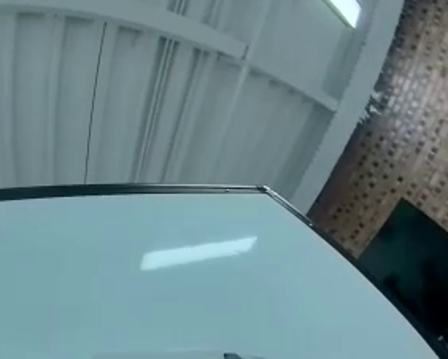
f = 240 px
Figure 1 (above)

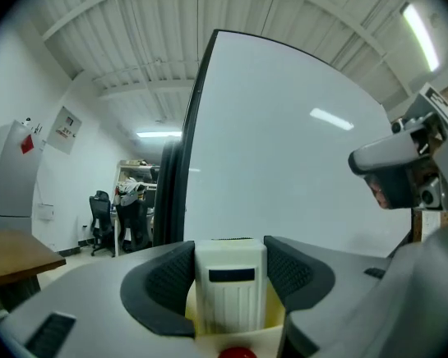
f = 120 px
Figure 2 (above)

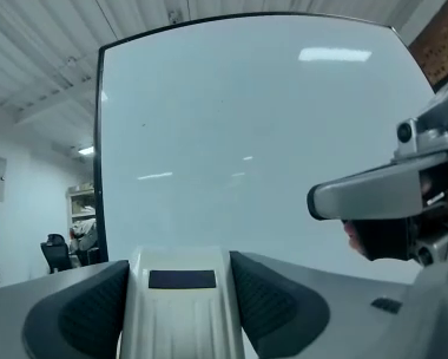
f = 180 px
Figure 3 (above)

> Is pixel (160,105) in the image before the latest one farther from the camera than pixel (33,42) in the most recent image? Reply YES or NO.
YES
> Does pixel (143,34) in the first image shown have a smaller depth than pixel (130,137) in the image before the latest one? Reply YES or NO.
YES
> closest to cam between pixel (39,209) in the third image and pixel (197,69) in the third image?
pixel (197,69) in the third image
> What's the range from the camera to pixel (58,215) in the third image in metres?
2.06 m
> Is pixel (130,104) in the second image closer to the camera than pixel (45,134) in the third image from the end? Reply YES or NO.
NO
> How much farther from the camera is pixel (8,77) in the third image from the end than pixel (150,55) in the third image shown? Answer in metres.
0.46 m
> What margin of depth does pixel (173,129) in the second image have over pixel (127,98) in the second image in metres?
0.92 m
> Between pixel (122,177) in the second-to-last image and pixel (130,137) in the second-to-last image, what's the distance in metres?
0.98 m
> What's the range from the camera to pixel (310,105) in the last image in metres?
0.31 m
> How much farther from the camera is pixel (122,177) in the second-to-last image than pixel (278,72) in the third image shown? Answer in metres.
2.19 m
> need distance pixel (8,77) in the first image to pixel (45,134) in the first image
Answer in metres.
0.32 m
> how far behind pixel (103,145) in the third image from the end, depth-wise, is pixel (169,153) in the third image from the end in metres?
0.29 m
